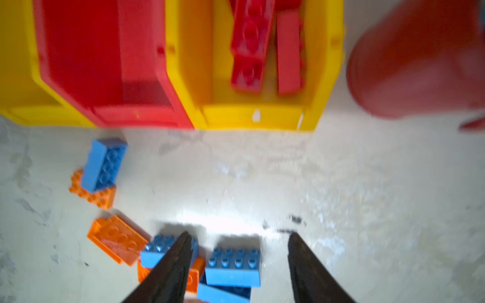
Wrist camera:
### If the camera rolled a full turn around its lens axis, which side of the image would the orange brick at (112, 235) be on, left or right?
left

### From the wrist camera's view, if the gripper slides left, is it moving away from or toward the blue brick at (105, 158)?
toward

